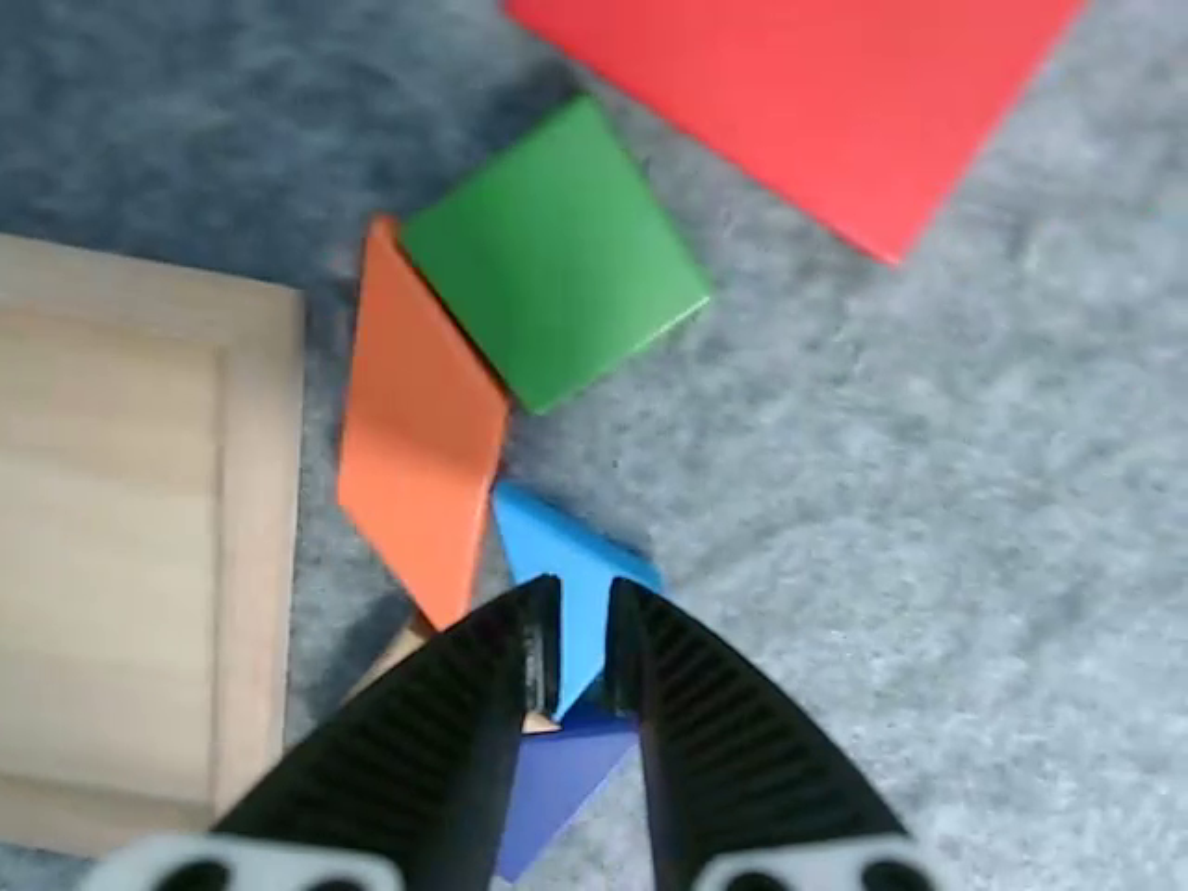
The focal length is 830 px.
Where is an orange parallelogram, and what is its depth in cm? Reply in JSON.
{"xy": [424, 437], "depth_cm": 13.6}
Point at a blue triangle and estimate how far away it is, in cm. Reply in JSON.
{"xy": [559, 539], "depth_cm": 14.0}
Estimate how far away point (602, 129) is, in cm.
11.9
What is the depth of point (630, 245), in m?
0.124
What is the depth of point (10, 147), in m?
0.130
